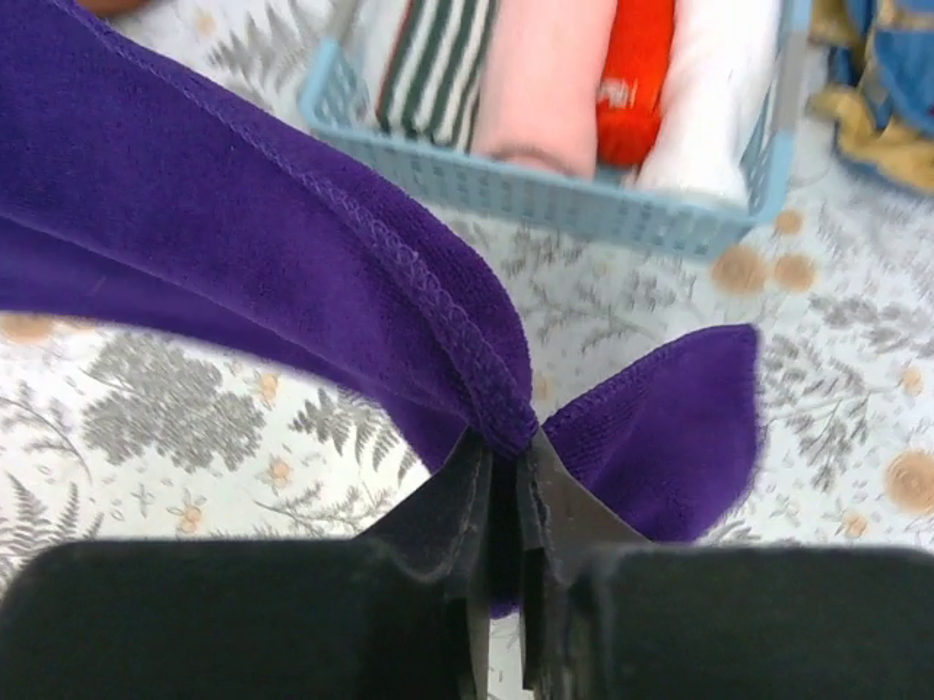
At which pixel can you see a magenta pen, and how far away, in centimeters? I can't answer that: there isn't a magenta pen in the photo.
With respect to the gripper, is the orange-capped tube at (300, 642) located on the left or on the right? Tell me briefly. The camera can't see the orange-capped tube from here.
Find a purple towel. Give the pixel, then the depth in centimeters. (162, 219), 14.4cm
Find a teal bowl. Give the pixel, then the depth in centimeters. I'd need a view that shows the teal bowl, and this one doesn't.
